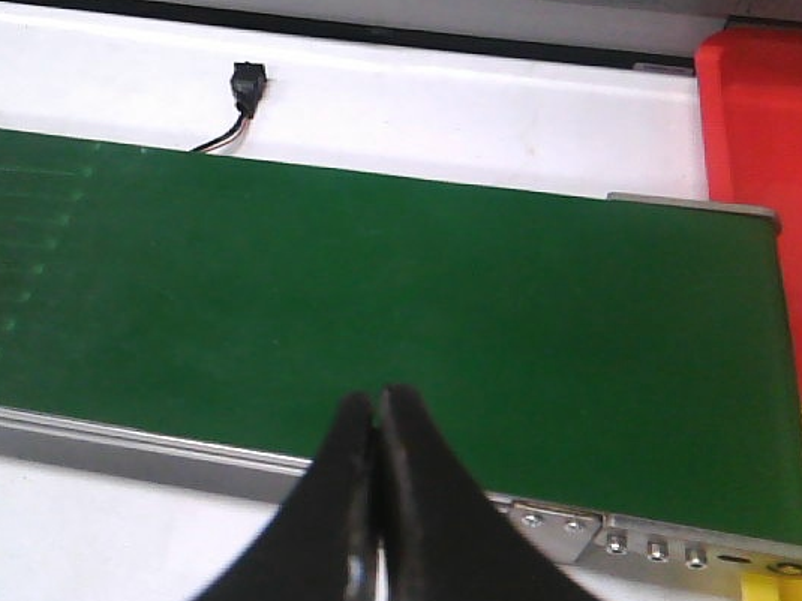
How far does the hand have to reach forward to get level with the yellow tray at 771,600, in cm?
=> around 12.7 cm
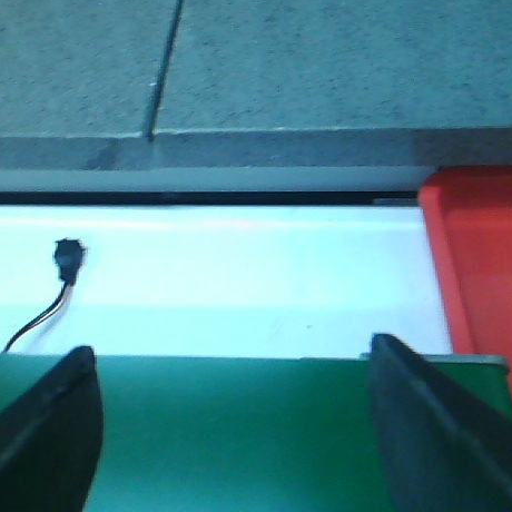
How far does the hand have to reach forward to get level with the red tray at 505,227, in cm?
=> around 30.5 cm
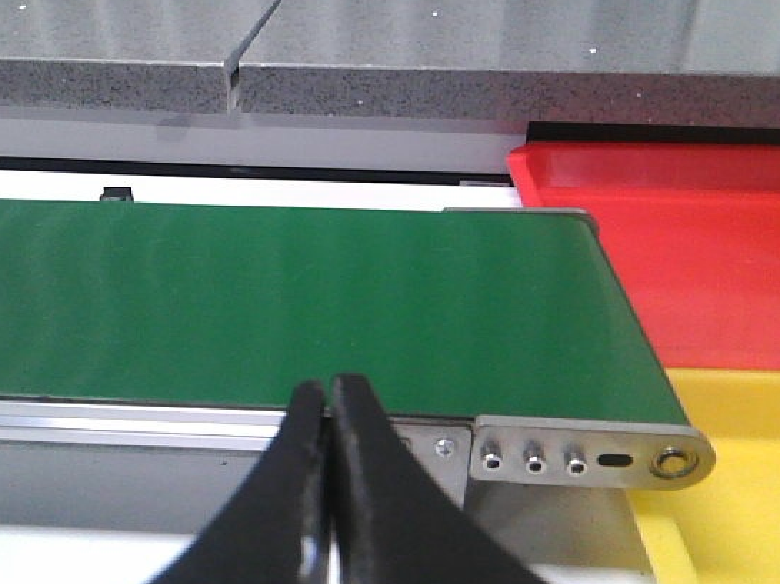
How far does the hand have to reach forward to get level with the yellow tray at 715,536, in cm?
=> around 12.7 cm
